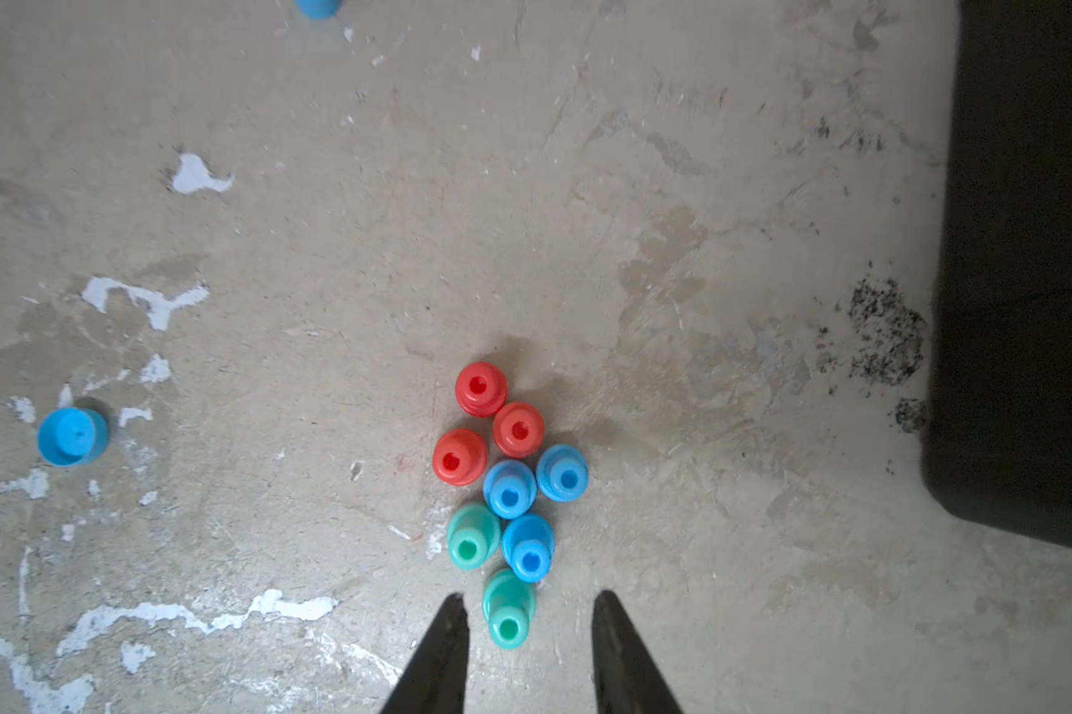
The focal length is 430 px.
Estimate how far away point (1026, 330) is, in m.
0.19
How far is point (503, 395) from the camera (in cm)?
21.0
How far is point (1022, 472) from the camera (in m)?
0.18
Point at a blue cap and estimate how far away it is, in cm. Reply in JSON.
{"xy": [71, 438], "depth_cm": 20.8}
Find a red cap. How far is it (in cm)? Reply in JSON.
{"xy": [519, 428], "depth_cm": 19.2}
